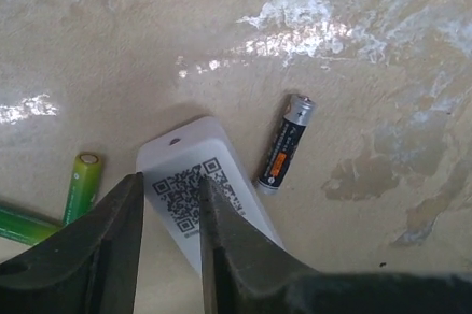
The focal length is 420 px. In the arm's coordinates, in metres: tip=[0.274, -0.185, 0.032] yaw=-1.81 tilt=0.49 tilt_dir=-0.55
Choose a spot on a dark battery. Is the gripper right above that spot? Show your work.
Dark battery: at (301, 106)
Spot straight below the gripper: (171, 184)
Error right in the picture ≈ 0.053 m
Error up in the picture ≈ 0.021 m
Picture right, in the arm's axes = (cos(yaw), sin(yaw)) = (cos(-1.81), sin(-1.81)) = (-0.237, -0.972)
Picture up, in the arm's axes = (-sin(yaw), cos(yaw)) = (0.972, -0.237)
Move = error right · picture right + error up · picture up = 0.053 · (-0.237, -0.972) + 0.021 · (0.972, -0.237) = (0.008, -0.056) m
Target = tip + move = (0.274, -0.185) + (0.008, -0.056) = (0.282, -0.241) m
Distance to move = √(0.008² + (-0.056)²) = 0.057 m
Lined up (within 0.02 m)? 0.057 ≥ 0.02, so no
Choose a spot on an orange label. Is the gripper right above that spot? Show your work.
Orange label: at (281, 155)
Spot straight below the gripper: (171, 184)
Error right in the picture ≈ 0.046 m
Error up in the picture ≈ 0.001 m
Picture right, in the arm's axes = (cos(yaw), sin(yaw)) = (cos(-1.81), sin(-1.81)) = (-0.237, -0.972)
Picture up, in the arm's axes = (-sin(yaw), cos(yaw)) = (0.972, -0.237)
Move = error right · picture right + error up · picture up = 0.046 · (-0.237, -0.972) + 0.001 · (0.972, -0.237) = (-0.010, -0.045) m
Target = tip + move = (0.274, -0.185) + (-0.010, -0.045) = (0.264, -0.230) m
Distance to move = √((-0.010)² + (-0.045)²) = 0.046 m
Lined up (within 0.02 m)? 0.046 ≥ 0.02, so no
